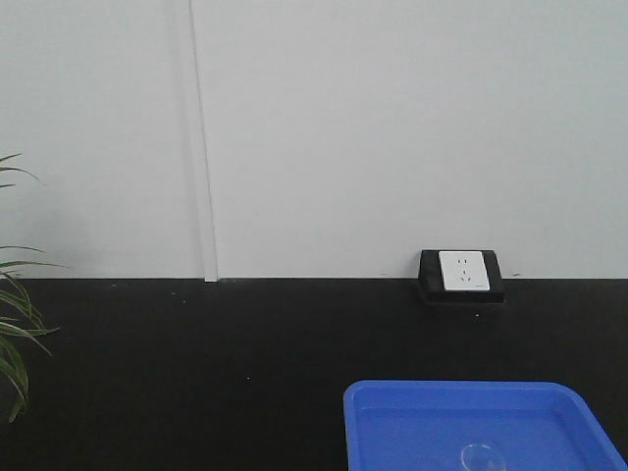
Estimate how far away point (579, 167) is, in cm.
91.7
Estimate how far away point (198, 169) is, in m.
0.90
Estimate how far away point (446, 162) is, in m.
0.91
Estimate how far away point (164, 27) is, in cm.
82.2
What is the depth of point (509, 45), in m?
0.83
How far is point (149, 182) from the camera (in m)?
0.94
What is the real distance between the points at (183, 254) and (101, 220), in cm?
17.4
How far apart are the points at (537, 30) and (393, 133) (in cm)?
29.1
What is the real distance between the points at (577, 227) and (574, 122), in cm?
21.5
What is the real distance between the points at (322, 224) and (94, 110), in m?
0.47
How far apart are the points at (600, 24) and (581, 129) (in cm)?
17.9
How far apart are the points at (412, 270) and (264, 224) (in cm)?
32.2
